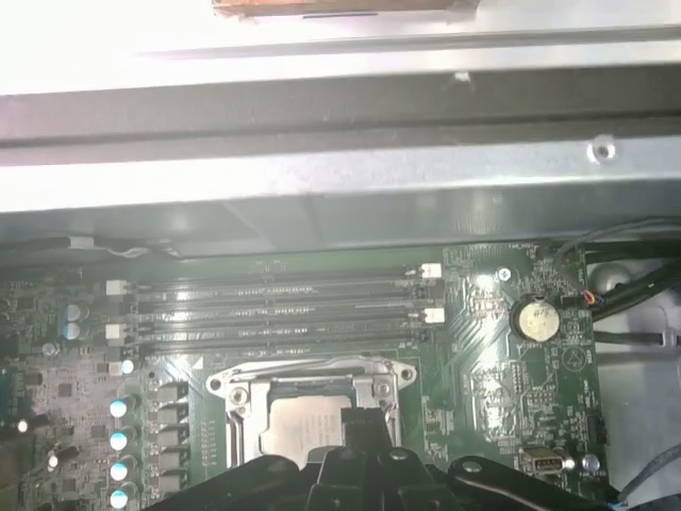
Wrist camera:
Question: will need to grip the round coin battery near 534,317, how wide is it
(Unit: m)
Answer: 0.024

